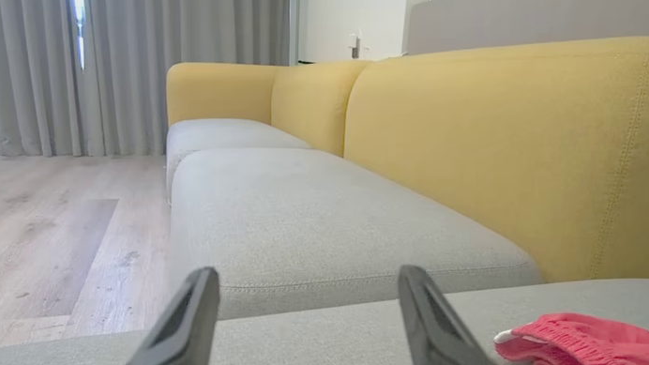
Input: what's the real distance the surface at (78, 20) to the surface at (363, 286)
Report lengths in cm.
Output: About 336.9 cm
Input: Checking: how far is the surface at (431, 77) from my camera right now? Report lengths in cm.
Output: About 119.0 cm
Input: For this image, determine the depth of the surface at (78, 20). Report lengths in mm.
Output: About 3212 mm
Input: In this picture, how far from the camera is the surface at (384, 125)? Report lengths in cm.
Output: About 140.2 cm
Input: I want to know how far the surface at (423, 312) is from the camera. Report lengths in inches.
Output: About 3.5 in
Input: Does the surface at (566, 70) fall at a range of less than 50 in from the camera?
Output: Yes
